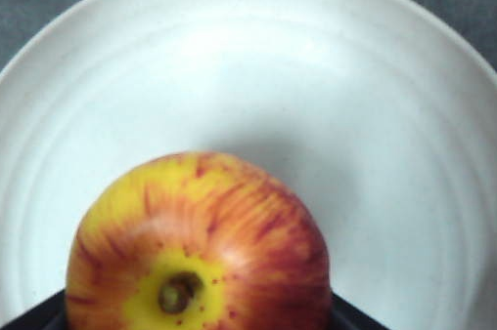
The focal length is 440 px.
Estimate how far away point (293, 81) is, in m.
0.165
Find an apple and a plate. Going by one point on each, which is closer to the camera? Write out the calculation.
Apple: pixel (200, 292), depth ≈ 9.5 cm
Plate: pixel (321, 77), depth ≈ 16.2 cm
Depths: 9.5 < 16.2
Closer to the camera: apple
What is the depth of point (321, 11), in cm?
15.1
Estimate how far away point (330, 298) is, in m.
0.103
